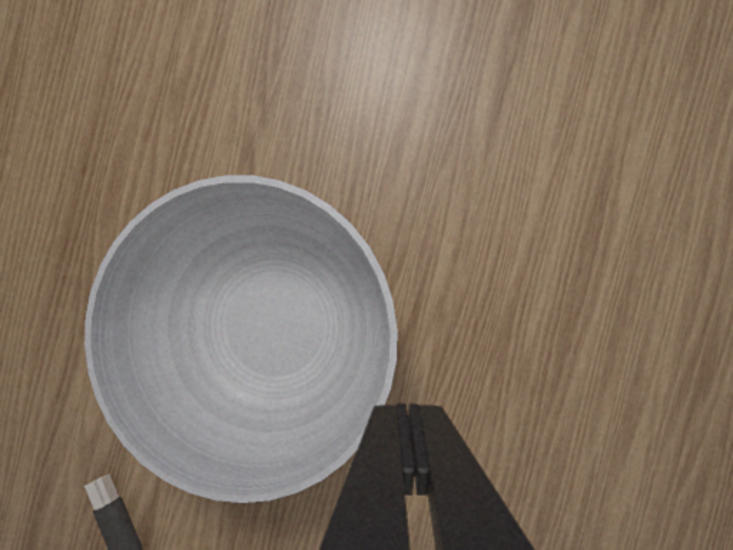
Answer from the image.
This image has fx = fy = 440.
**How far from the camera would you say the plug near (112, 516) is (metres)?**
0.253 metres

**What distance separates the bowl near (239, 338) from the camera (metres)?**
0.252 metres

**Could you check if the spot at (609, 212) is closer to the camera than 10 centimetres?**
no

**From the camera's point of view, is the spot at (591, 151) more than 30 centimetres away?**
no

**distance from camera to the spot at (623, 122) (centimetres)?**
23.2 centimetres

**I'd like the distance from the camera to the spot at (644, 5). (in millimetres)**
231 millimetres

